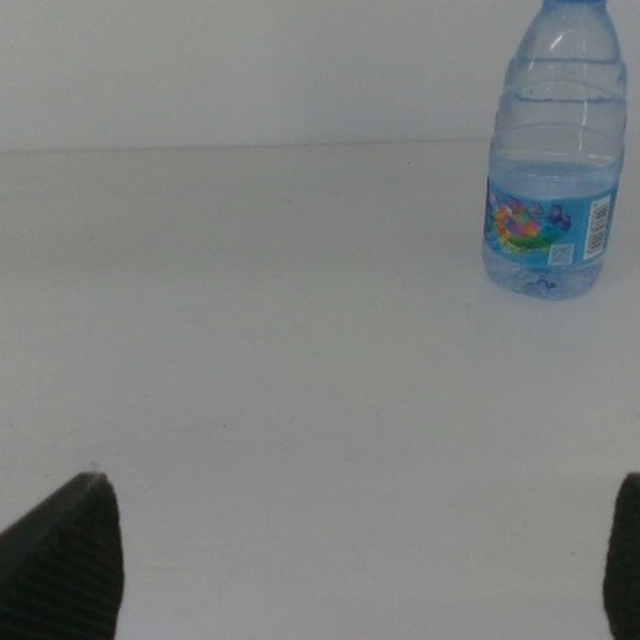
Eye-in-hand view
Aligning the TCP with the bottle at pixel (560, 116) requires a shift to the right.
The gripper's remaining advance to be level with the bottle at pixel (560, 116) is 29.4 cm.
